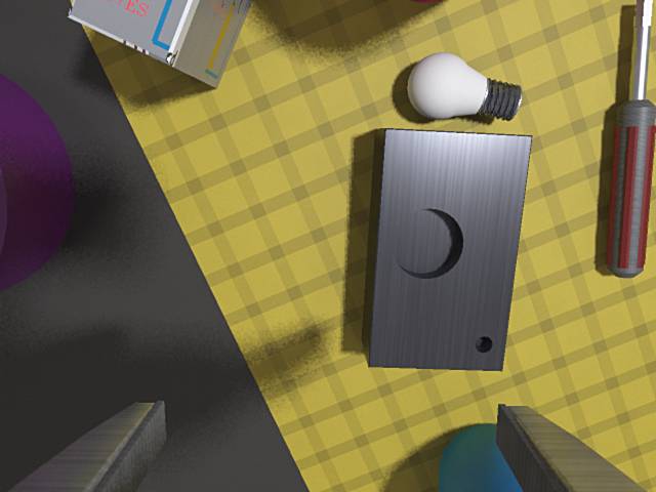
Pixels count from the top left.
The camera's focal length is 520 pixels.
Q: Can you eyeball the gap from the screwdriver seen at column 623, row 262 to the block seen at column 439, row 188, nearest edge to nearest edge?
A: 1.6 inches
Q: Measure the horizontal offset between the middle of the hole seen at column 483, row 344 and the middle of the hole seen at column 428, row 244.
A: 1.8 inches
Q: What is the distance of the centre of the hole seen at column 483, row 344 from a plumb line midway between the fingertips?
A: 2.5 inches
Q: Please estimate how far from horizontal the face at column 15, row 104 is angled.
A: 90°
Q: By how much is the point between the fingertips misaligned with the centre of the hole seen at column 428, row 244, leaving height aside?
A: 1.8 inches
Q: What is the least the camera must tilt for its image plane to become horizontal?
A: 12°
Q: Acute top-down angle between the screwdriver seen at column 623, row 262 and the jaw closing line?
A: 87°
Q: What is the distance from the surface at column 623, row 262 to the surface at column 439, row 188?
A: 3.4 inches
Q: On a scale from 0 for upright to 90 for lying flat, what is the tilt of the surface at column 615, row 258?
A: 22°
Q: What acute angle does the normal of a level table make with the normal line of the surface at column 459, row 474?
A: 84°
